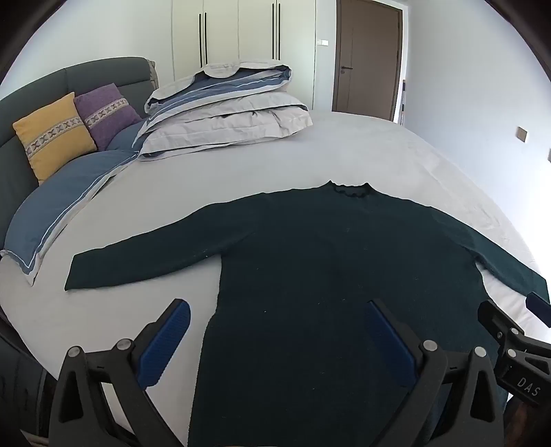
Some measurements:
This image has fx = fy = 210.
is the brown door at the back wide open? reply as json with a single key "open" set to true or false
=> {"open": false}
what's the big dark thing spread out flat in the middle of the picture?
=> it's a dark green long-sleeved top laid out on the bed.
The spot at (149, 140): more than 40cm from the lens or not?
=> yes
The white bed at pixel (241, 179) or the dark green long-sleeved sweater at pixel (327, 261), farther from camera? Answer in a sentence.
=> The white bed, it's more distant.
What's farther from the viewpoint: the spot at (335, 367) or the spot at (371, 261)? Tell me briefly.
=> Probably the spot at (371, 261).
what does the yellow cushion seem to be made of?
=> some kind of woven fabric
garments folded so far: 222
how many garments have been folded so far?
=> 222 garments have been folded so far.
